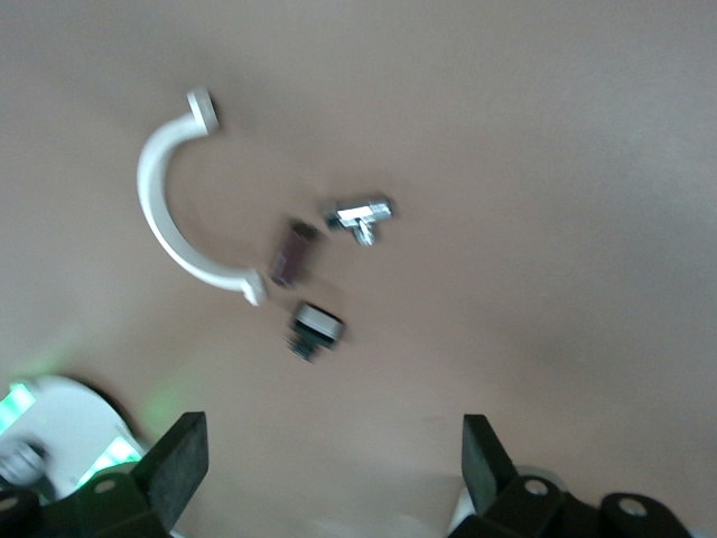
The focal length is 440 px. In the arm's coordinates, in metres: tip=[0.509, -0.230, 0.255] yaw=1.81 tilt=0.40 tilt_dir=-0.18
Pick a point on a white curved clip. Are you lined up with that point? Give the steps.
White curved clip: pixel (156, 205)
Spot straight below the gripper: (398, 218)
Offset right in the image ≈ -0.233 m
Offset up in the image ≈ 0.005 m
Image right, in the arm's axes = (cos(yaw), sin(yaw)) = (cos(1.81), sin(1.81)) = (-0.237, 0.972)
Image up, in the arm's axes = (-sin(yaw), cos(yaw)) = (-0.972, -0.237)
Move = offset right * image right + offset up * image up = -0.233 * (-0.237, 0.972) + 0.005 * (-0.972, -0.237) = (0.050, -0.228) m
Goal = tip + move = (0.509, -0.230) + (0.050, -0.228) = (0.559, -0.458) m
Distance to move = sqrt(0.050^2 + (-0.228)^2) = 0.233 m
Lined up (within 0.02 m)? 0.233 >= 0.02, so no
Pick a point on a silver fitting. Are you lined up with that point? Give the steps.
Silver fitting: pixel (359, 214)
Spot straight below the gripper: (398, 218)
Offset right in the image ≈ -0.032 m
Offset up in the image ≈ 0.008 m
Image right, in the arm's axes = (cos(yaw), sin(yaw)) = (cos(1.81), sin(1.81)) = (-0.237, 0.972)
Image up, in the arm's axes = (-sin(yaw), cos(yaw)) = (-0.972, -0.237)
Move = offset right * image right + offset up * image up = -0.032 * (-0.237, 0.972) + 0.008 * (-0.972, -0.237) = (0.000, -0.033) m
Goal = tip + move = (0.509, -0.230) + (0.000, -0.033) = (0.509, -0.263) m
Distance to move = sqrt(0.000^2 + (-0.033)^2) = 0.033 m
Lined up (within 0.02 m)? 0.033 >= 0.02, so no
